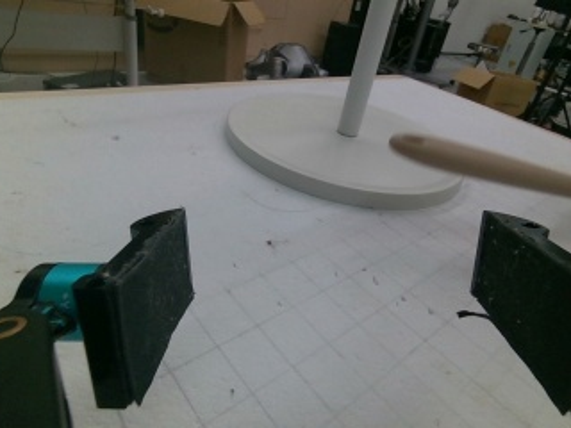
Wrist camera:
- pixel (459, 123) distance from viewpoint: 0.472 m.
- closer to camera (pixel (268, 34) vs pixel (281, 348)): Pixel (281, 348).
- distance between pixel (477, 191) and pixel (268, 34): 2.554 m.
- depth difference (pixel (477, 191) farther than pixel (74, 352)): 0.184 m.
- pixel (281, 348) ↔ pixel (566, 70) distance: 3.734 m.
- depth of pixel (195, 320): 0.163 m.
